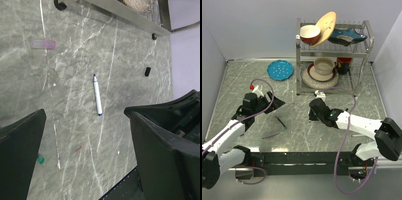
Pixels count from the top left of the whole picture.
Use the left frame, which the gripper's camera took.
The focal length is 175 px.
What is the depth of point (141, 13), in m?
0.383
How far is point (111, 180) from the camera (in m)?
0.407
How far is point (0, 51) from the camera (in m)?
0.226
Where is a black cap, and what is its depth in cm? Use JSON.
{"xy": [148, 71], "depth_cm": 53.4}
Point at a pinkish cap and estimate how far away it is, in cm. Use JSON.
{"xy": [42, 44], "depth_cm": 26.0}
